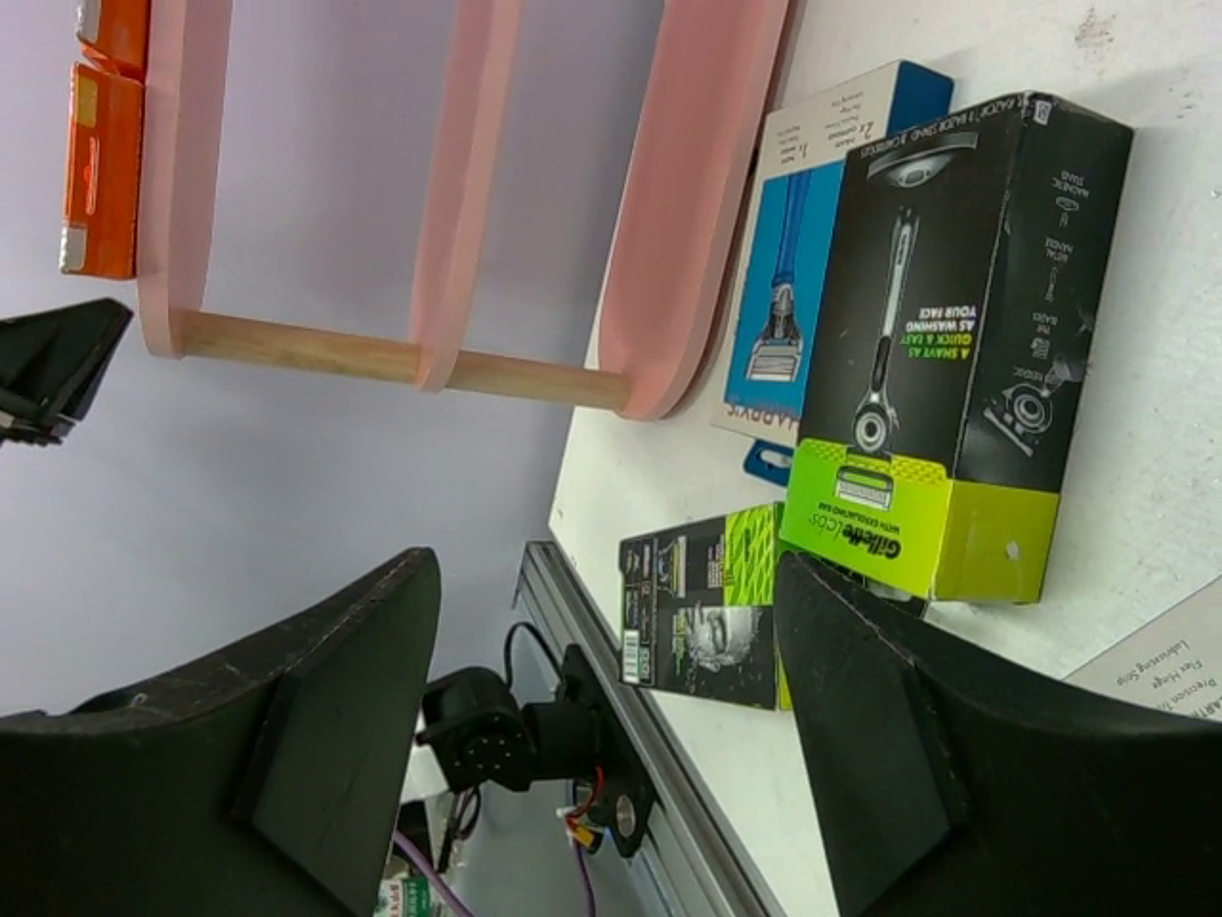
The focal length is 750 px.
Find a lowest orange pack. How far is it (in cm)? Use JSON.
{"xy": [107, 100], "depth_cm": 36.2}
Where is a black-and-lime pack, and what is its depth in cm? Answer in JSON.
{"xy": [978, 214], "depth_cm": 26.9}
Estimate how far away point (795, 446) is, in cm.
38.7
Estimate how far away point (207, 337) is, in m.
0.482
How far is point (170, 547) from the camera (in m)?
0.749
